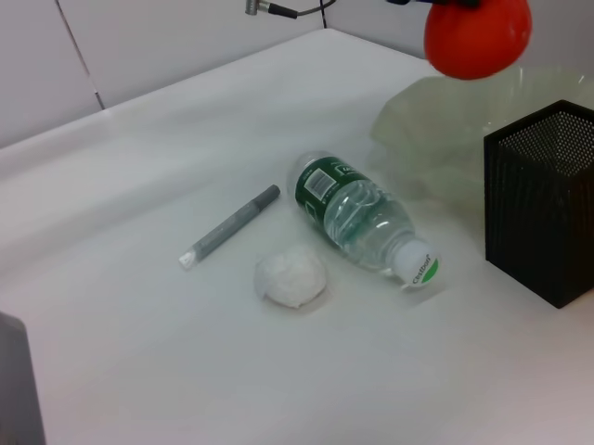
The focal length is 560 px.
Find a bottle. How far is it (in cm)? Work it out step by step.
Position in the image: (359, 217)
Edge pixels: (338, 245), (389, 194)
Apparent size = √((389 − 338)² + (245 − 194)²) = 72 px
Physical size ≈ 5.9 cm
Distance from the camera = focal length × physical size ÷ apparent size = 560 × 5.9 ÷ 72 = 45.9 cm
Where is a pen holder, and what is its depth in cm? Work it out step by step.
Position in the image: (551, 247)
Edge pixels: (539, 111), (539, 294)
Apparent size = 294 − 111 = 183 px
Physical size ≈ 12.7 cm
Distance from the camera = focal length × physical size ÷ apparent size = 560 × 12.7 ÷ 183 = 38.9 cm
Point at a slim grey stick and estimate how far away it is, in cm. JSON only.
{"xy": [252, 209], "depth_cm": 54.5}
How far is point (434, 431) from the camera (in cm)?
33.4
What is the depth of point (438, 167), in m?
0.554
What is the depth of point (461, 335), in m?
0.387
